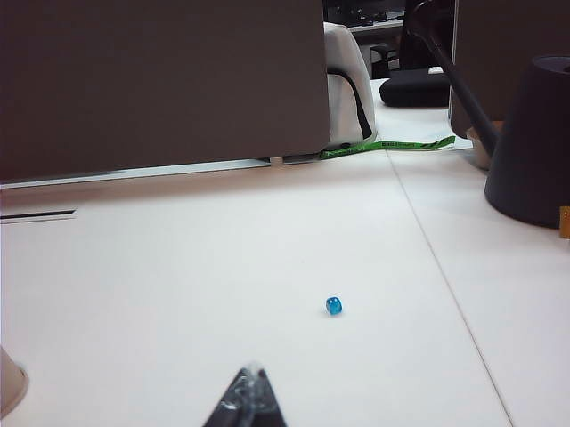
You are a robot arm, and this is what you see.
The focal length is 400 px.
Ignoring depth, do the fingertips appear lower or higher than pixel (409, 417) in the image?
higher
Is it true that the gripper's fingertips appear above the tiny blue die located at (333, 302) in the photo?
no
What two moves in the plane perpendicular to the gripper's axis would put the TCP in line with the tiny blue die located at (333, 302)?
right 4.4 cm, down 18.3 cm
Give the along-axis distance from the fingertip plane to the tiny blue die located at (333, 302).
roughly 21.2 cm
